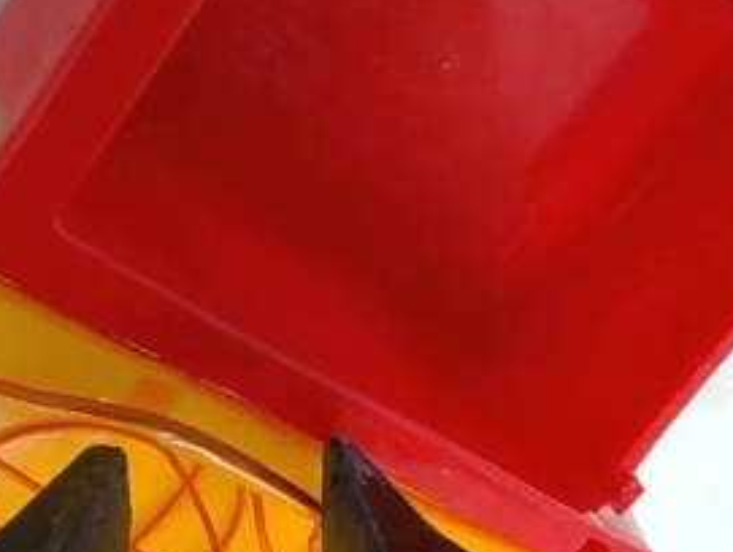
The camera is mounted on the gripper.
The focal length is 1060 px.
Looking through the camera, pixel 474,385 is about 257 mm away.
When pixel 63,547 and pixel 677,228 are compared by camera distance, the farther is pixel 677,228.
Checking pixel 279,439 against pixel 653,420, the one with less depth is pixel 279,439.
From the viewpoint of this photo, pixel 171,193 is 193 mm away.
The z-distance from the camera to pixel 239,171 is 210 mm.
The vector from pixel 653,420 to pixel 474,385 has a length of 43 mm.
